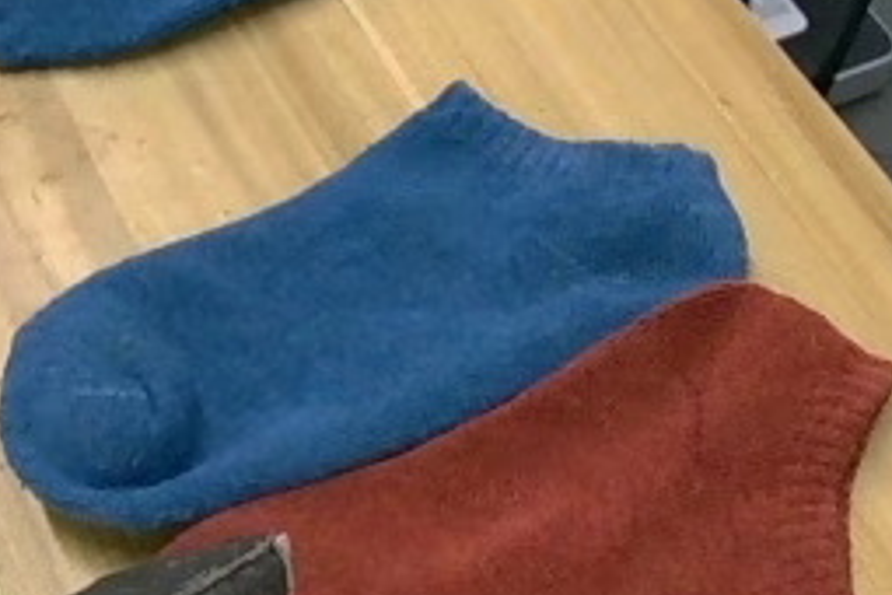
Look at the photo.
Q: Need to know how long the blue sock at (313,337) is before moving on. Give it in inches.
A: Estimated 7.2 in.
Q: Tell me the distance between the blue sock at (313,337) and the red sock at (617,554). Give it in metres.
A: Looks like 0.091 m.
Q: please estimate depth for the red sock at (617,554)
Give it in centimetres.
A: Its depth is about 30.4 cm.
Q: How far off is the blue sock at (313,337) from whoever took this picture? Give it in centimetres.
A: Maybe 32.7 cm.
